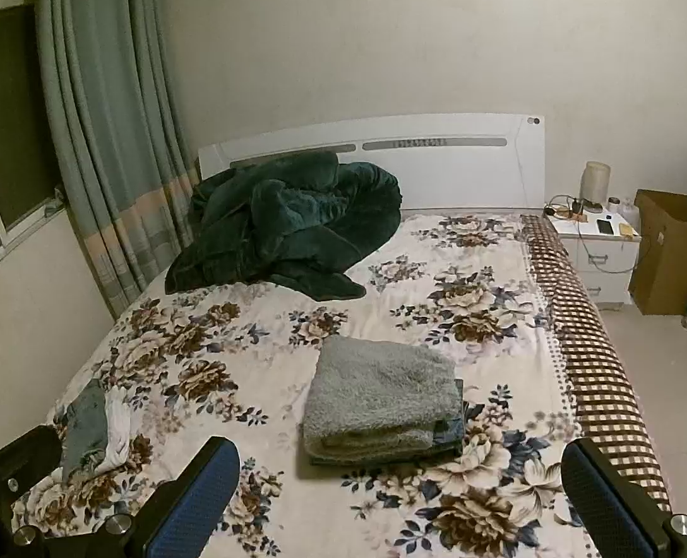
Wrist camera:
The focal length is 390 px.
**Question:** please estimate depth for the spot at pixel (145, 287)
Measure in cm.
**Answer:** 189.5 centimetres.

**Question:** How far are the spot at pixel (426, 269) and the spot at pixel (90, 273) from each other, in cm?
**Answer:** 161.1 centimetres.

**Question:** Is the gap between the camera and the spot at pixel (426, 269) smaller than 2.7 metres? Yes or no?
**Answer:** Yes.

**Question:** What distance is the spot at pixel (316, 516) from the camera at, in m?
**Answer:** 0.715 metres.

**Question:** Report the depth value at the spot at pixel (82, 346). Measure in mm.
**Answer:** 1584 millimetres.

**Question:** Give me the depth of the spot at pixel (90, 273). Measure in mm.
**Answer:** 1682 millimetres.

